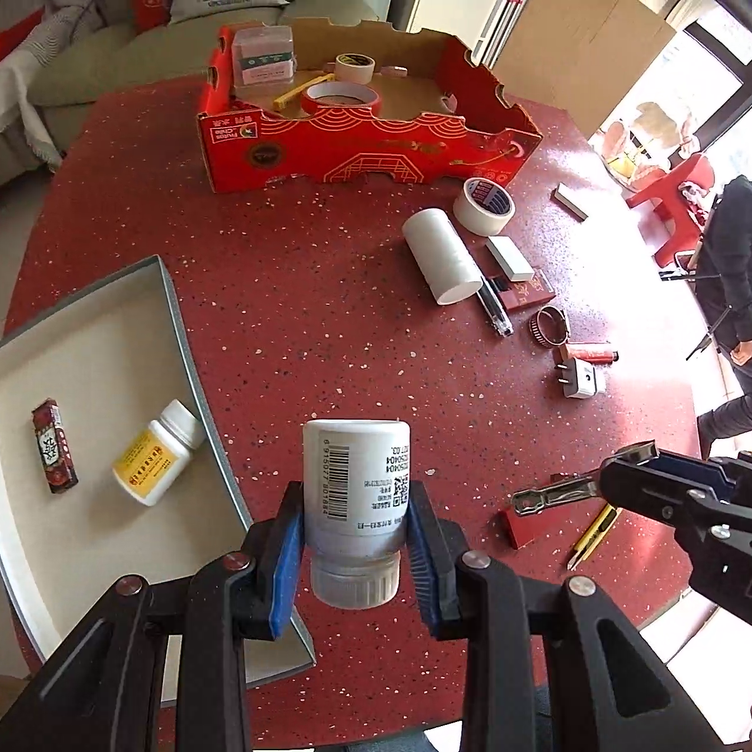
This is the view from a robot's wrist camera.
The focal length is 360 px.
Question: Compared with the yellow-labelled white bottle at 157,456, does the white barcoded bottle at 355,471 need the focus ring turned more toward minimum focus?
1. yes 2. no
Answer: 1. yes

Question: Suppose scene points in front of the lens get negative z values. Which object's z is the maximum of the two, the white barcoded bottle at 355,471 or the yellow-labelled white bottle at 157,456?
1. the yellow-labelled white bottle 2. the white barcoded bottle
Answer: 2. the white barcoded bottle

Question: If you average the pixel positions of the white barcoded bottle at 355,471 and the yellow-labelled white bottle at 157,456, is the result to the left or right of the yellow-labelled white bottle at 157,456?
1. right 2. left
Answer: 1. right

Question: After a horizontal flip of the picture, which one should I tell a viewer is the rightmost, the white barcoded bottle at 355,471 or the yellow-labelled white bottle at 157,456?
1. the yellow-labelled white bottle 2. the white barcoded bottle
Answer: 1. the yellow-labelled white bottle

